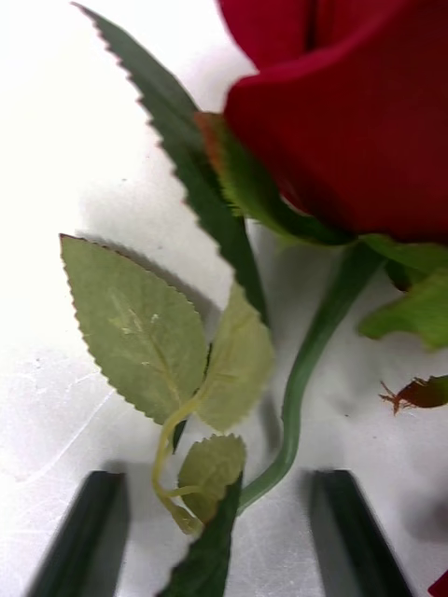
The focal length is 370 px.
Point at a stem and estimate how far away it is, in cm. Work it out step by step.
Location: (309, 373)
Endpoints: (252, 502), (367, 249)
Span in the image = sqrt((367 - 252)^2 + (502 - 249)^2) = 278 px
Physical span ≈ 7.5 cm
Depth = focal length * physical span / span in the image = 370 * 7.5 / 278 = 10.0 cm
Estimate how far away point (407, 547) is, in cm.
10.4
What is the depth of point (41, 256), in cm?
9.3
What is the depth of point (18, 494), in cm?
10.2
